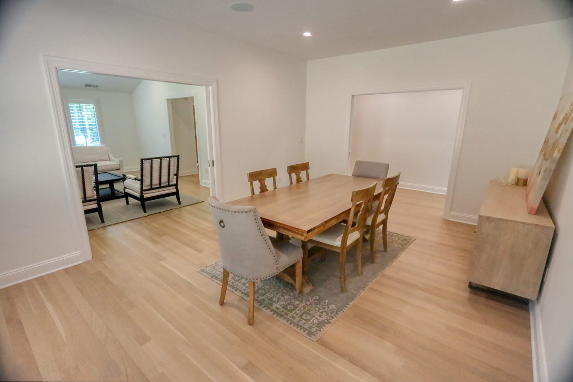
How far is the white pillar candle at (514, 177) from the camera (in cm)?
306.1
